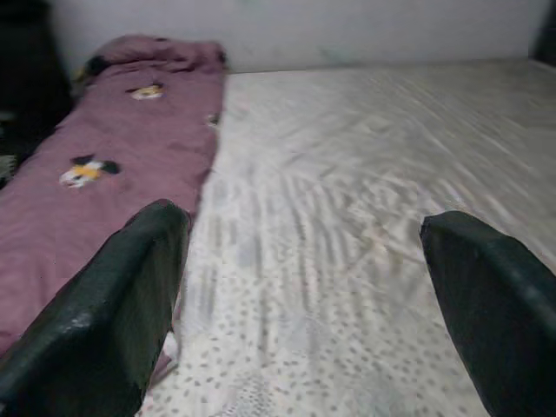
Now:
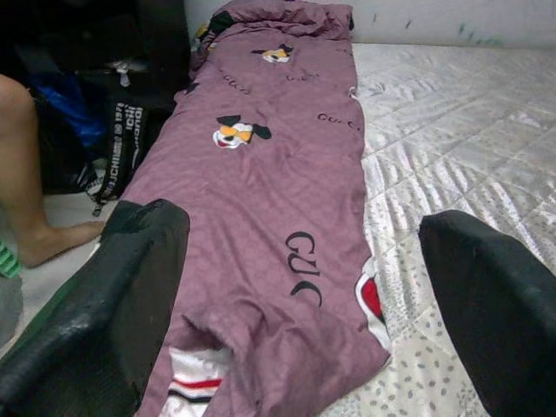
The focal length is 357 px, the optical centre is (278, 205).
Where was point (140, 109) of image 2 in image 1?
[10, 158]
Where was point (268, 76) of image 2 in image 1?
[134, 112]
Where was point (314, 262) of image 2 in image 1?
hidden
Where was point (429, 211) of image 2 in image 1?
[253, 222]
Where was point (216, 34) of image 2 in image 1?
[93, 77]
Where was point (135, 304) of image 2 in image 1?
on the gripper
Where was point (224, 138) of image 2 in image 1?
[72, 178]
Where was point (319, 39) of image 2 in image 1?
[193, 73]
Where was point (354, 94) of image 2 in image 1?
[212, 122]
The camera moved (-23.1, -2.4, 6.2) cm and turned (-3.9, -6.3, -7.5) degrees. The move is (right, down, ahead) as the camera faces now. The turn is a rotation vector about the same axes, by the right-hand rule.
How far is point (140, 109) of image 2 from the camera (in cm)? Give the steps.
Same point in image 1: (10, 158)
Lens distortion: small
Without the rotation = (10, 158) rotated by (3.9, 6.3, 7.5) degrees = (73, 107)
Shift in x = 73 - 140 = -67 px
Pixels from centre = 73 - 278 = -205 px
Depth = (focal length · move right - pixels from centre · move ahead) / shift = (357 · (-23.1) - (-205) · 6.2) / (-67) = (-8246.7 - (-1271)) / (-67) = -6975.7 / (-67) = 104.1 cm
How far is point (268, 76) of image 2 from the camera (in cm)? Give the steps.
Same point in image 1: (134, 112)
Lens distortion: small
Without the rotation = (134, 112) rotated by (3.9, 6.3, 7.5) degrees = (190, 74)
Shift in x = 190 - 268 = -78 px
Pixels from centre = 190 - 278 = -88 px
Depth = (focal length · move right - pixels from centre · move ahead) / shift = (357 · (-23.1) - (-88) · 6.2) / (-78) = (-8246.7 - (-545.6)) / (-78) = -7701.1 / (-78) = 98.7 cm
